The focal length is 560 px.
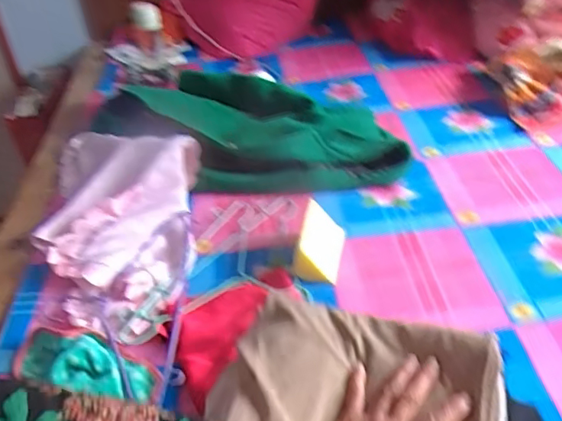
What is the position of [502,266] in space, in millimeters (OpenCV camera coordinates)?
(363, 92, 916)

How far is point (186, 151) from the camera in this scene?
117.0 centimetres

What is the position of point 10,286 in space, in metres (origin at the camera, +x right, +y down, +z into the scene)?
(-0.479, 0.134, 0.988)

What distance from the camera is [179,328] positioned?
2.866 feet

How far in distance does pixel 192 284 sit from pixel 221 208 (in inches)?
7.01

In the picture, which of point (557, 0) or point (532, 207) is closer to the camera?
point (532, 207)

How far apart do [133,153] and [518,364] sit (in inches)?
33.47

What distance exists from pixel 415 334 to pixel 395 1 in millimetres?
1606

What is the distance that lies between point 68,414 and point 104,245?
677mm

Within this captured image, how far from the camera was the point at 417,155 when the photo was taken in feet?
3.87

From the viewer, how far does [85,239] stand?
3.353ft

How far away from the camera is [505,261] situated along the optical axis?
3.043ft

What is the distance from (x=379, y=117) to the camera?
138.5 cm

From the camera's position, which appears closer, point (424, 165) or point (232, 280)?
point (232, 280)

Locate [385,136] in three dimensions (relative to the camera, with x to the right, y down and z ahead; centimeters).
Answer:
(21.8, -15.4, 115.9)

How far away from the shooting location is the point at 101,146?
1.30m

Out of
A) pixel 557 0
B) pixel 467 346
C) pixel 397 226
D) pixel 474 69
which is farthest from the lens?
pixel 474 69

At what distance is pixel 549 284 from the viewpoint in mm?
886

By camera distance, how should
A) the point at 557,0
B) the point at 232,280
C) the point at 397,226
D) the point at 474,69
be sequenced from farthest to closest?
1. the point at 474,69
2. the point at 557,0
3. the point at 397,226
4. the point at 232,280

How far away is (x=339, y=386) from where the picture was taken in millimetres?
549

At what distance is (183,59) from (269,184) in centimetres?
89.9

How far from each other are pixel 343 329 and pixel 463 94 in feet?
3.73

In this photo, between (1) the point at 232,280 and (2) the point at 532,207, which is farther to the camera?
(2) the point at 532,207
